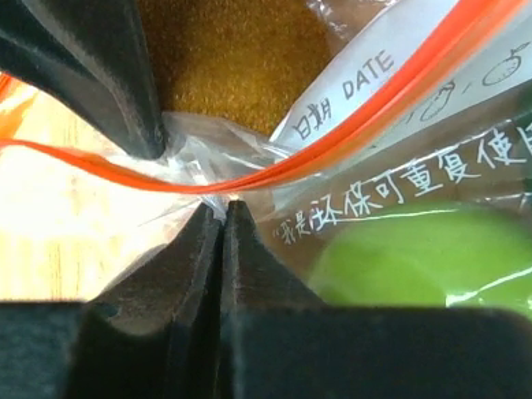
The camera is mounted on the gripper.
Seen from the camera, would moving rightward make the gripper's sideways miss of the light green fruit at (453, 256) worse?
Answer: no
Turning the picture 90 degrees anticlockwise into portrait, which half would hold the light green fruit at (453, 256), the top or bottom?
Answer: top
